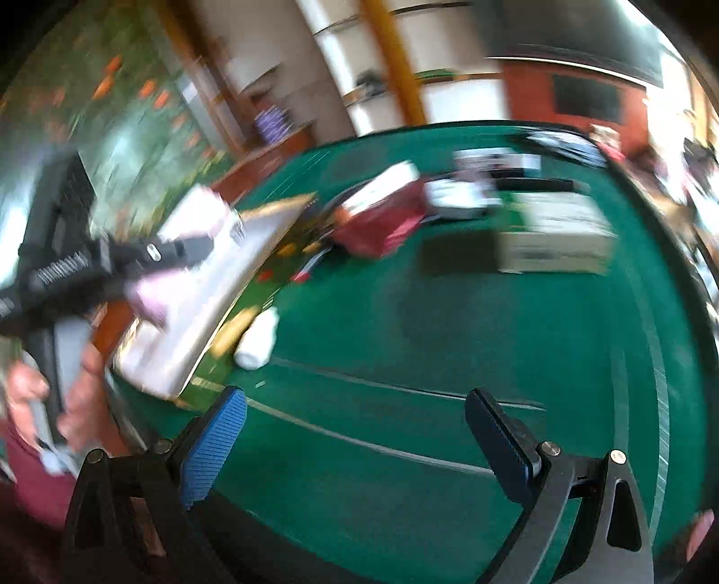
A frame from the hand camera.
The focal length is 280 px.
[request] What's the depth to point (467, 192) in m? Answer in JSON.
[reply] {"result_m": 0.272}
[request] Is point (200, 148) farther from the camera than point (277, 179), or is it the other way around? Answer in JSON.
[reply] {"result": "point (200, 148)"}
[request] camera to point (370, 360) distance pls
[m] Answer in JSON.
[reply] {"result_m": 0.215}
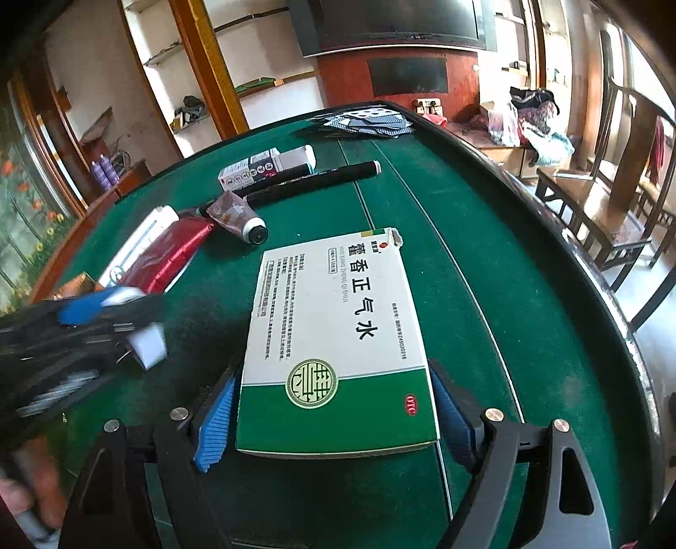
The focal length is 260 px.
[request] What's the depth to point (519, 261) in m? Answer in JSON.
[reply] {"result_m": 0.149}
[request] Is point (274, 403) farther from the camera than point (508, 197), or is it the other way around? Answer in JSON.
[reply] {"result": "point (508, 197)"}
[request] camera to point (445, 104) distance pls
[m] Answer in JSON.
[reply] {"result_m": 1.286}
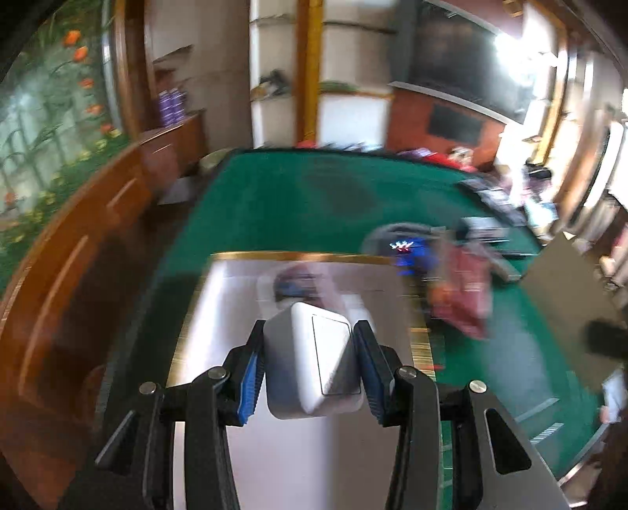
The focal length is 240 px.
[request] What's the depth to point (306, 191) in m? Answer in JSON.
[reply] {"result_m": 0.479}
[request] Is point (193, 72) farther from the camera than point (417, 389), or is it the other way around? Answer in JSON.
[reply] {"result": "point (193, 72)"}
[request] camera to point (304, 69) distance pls
[m] Answer in JSON.
[reply] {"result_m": 1.091}
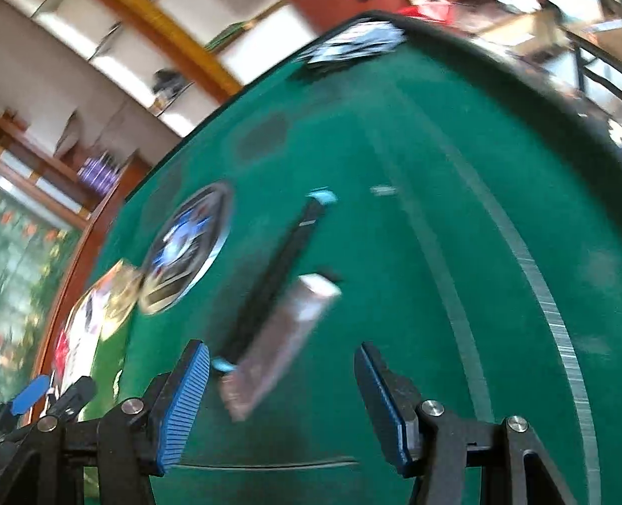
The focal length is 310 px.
[request] What's the depth to point (419, 428) in m? Answer in JSON.
[reply] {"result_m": 0.069}
[request] Is point (273, 12) farther from the camera than point (354, 433), or is it the other way around? Answer in JSON.
[reply] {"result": "point (273, 12)"}
[request] camera to point (294, 264) distance pls
[m] Answer in JSON.
[reply] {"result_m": 0.230}
